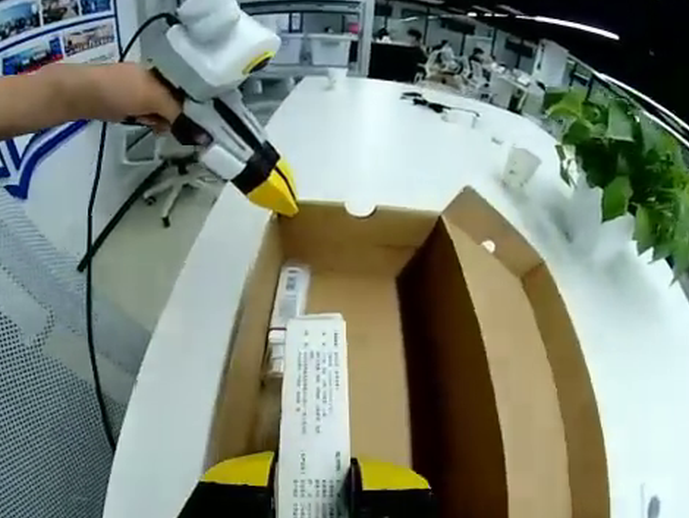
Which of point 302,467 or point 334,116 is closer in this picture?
point 302,467

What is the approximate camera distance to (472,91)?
4.584 m

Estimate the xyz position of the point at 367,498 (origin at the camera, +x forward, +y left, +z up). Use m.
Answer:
(0.065, -0.008, -0.063)

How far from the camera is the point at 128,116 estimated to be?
0.591 ft

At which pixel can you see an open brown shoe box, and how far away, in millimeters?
(475, 374), 181 millimeters

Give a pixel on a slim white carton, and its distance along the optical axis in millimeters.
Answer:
[312,433], 103 millimeters

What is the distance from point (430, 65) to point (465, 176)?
5314mm

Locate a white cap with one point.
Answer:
(277, 335)

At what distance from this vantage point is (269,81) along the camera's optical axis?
8.847 feet

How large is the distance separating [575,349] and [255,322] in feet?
0.982

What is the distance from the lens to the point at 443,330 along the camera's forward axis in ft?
0.779

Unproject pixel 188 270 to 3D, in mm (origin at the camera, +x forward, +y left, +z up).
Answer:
(318, 174, -9)

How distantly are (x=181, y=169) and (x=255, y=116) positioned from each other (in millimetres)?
743

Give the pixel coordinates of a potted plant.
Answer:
(629,162)

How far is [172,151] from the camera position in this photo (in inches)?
53.14

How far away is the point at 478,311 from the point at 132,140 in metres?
1.850

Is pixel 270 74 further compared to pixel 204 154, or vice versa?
pixel 270 74

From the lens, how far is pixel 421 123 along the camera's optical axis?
2.613ft

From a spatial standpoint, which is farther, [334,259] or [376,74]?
[376,74]

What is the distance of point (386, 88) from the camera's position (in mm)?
1142

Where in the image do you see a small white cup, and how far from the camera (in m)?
(516, 163), 0.536 m

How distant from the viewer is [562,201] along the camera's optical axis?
598mm
